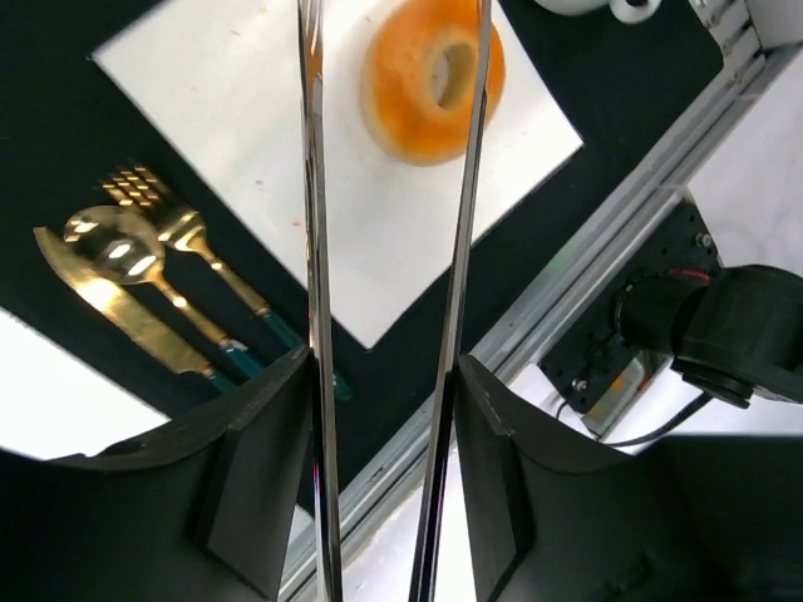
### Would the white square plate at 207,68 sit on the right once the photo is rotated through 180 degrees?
yes

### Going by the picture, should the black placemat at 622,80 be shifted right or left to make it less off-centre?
left

